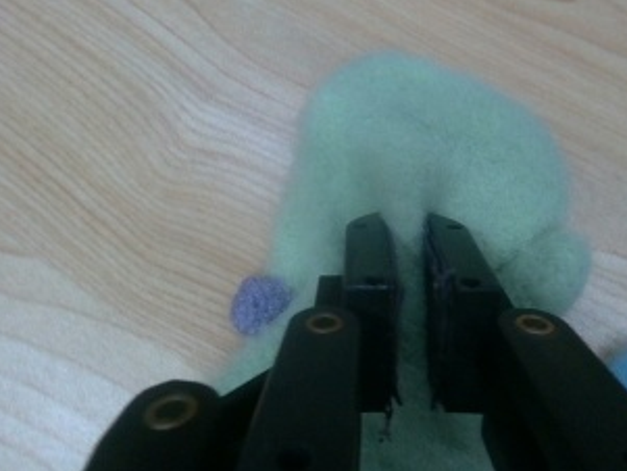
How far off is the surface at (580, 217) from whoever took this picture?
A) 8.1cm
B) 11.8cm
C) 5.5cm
B
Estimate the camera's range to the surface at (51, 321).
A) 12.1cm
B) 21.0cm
A
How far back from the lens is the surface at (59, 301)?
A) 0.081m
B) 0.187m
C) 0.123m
C
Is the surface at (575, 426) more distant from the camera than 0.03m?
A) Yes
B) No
A
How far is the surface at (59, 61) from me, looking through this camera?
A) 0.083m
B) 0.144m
B
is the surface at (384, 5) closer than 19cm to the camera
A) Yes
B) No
A
